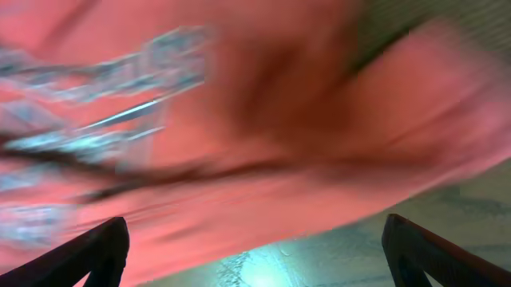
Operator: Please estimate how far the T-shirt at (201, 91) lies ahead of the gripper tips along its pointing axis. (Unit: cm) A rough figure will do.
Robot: It's 14 centimeters.
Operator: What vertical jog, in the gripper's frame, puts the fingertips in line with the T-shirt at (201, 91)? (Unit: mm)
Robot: It's 22 millimeters up in the gripper's frame.
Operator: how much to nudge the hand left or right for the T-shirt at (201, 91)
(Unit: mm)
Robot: Should be 42 millimeters left.
